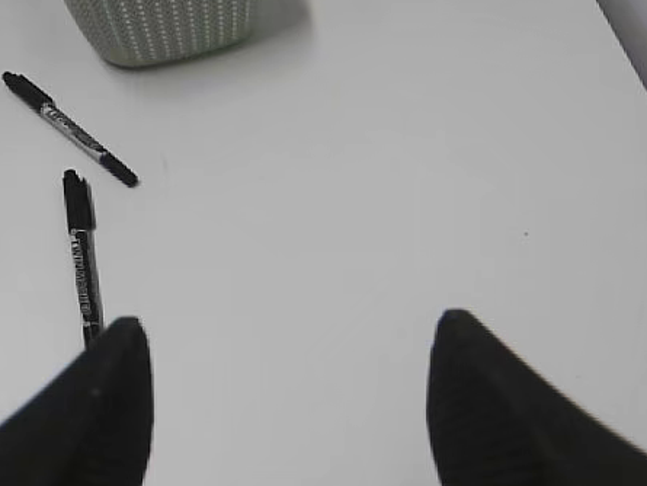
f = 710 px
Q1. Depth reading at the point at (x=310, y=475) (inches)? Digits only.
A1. 13.5

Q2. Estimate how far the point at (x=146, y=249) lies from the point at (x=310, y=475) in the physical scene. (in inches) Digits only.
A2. 6.4

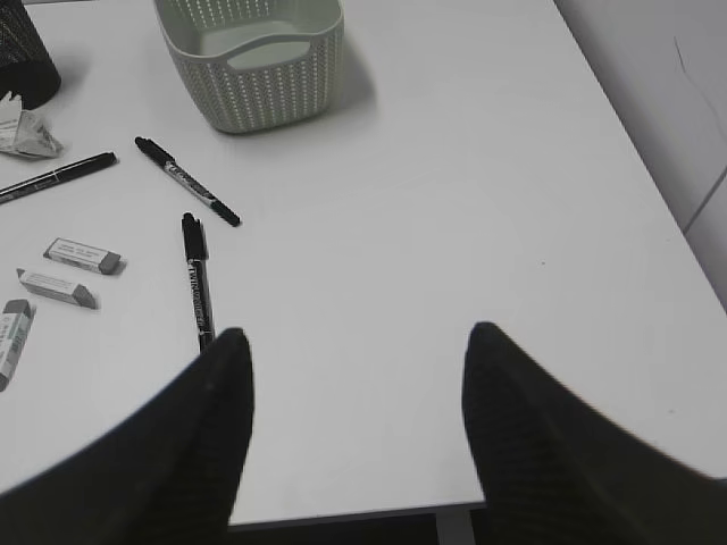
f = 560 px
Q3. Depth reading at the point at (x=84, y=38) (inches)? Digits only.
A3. 24.1

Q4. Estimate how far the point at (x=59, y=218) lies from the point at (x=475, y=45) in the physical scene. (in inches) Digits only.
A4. 16.9

